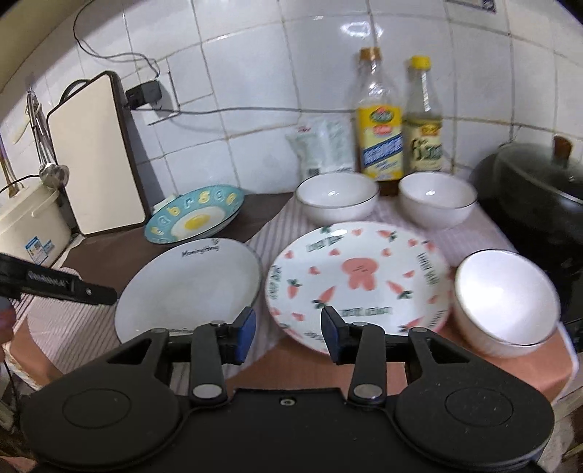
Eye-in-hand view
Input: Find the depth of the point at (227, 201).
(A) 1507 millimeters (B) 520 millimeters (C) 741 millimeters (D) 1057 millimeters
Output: B
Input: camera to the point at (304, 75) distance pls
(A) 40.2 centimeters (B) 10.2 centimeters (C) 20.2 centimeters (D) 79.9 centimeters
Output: A
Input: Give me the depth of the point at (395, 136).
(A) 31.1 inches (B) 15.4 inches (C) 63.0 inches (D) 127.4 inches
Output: B
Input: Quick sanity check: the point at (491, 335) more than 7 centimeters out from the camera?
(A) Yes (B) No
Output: A
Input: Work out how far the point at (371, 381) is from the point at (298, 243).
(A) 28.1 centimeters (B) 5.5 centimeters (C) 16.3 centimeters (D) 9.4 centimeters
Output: A
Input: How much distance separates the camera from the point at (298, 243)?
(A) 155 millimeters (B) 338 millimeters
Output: B
